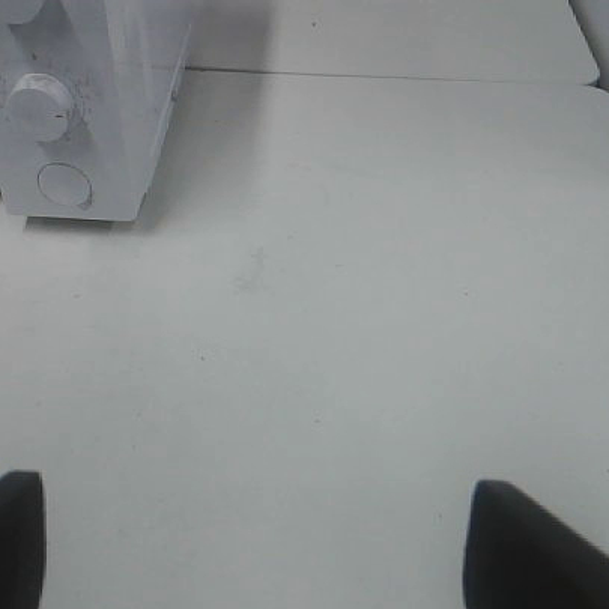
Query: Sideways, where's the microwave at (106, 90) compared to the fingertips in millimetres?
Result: Approximately 86 mm left.
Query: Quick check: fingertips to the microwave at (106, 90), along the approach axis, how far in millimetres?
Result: It's 373 mm.
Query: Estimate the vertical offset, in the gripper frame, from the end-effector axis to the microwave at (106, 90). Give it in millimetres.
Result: About 46 mm up.
